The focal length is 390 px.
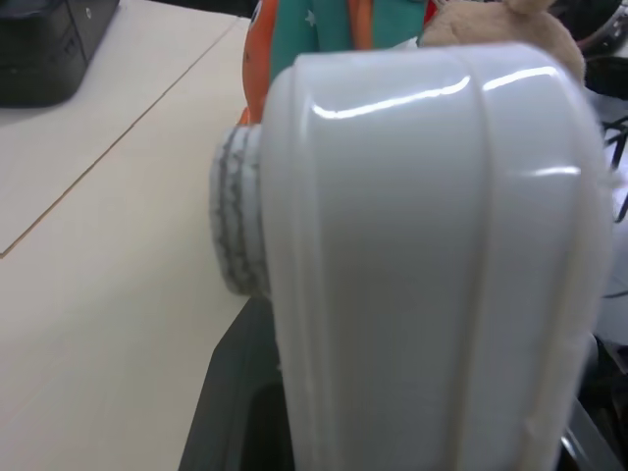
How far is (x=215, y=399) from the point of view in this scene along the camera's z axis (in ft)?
0.194

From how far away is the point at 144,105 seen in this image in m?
0.394

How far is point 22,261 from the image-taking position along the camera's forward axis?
0.851 feet

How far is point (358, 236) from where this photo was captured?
0.051 m

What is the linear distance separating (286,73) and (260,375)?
0.152ft

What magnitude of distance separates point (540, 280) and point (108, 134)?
0.391 metres

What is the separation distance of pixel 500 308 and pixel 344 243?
2.4 centimetres

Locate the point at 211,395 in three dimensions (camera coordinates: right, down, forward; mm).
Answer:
(-16, 25, 60)

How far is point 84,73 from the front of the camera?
16.20 inches

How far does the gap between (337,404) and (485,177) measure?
0.038m

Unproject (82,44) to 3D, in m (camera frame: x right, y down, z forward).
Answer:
(-0.243, -0.203, 0.402)

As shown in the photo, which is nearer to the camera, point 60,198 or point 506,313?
point 506,313

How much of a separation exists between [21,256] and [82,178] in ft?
0.273

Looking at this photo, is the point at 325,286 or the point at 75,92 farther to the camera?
the point at 75,92

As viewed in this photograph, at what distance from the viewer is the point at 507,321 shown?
5.4 centimetres

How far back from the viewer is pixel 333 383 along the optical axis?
56 millimetres

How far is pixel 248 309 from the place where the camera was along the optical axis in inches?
2.84

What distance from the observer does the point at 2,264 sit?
0.257 metres

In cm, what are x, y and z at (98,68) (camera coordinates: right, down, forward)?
(-24.2, -19.0, 42.9)

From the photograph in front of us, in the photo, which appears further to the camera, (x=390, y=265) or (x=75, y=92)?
(x=75, y=92)
